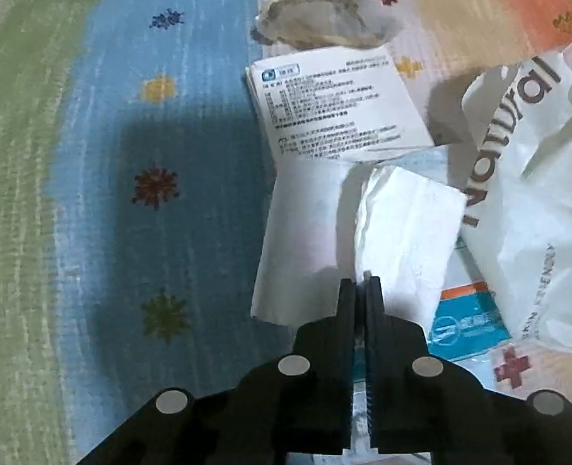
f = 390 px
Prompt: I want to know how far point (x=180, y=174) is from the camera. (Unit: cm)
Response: About 17.9 cm

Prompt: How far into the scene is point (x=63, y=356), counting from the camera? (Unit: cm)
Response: About 15.0 cm

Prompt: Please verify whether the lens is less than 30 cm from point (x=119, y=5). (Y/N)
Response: Y

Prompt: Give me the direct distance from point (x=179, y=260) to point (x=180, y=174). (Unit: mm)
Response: About 41 mm

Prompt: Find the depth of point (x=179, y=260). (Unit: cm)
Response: About 16.6 cm

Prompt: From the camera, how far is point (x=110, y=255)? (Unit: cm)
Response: About 16.5 cm

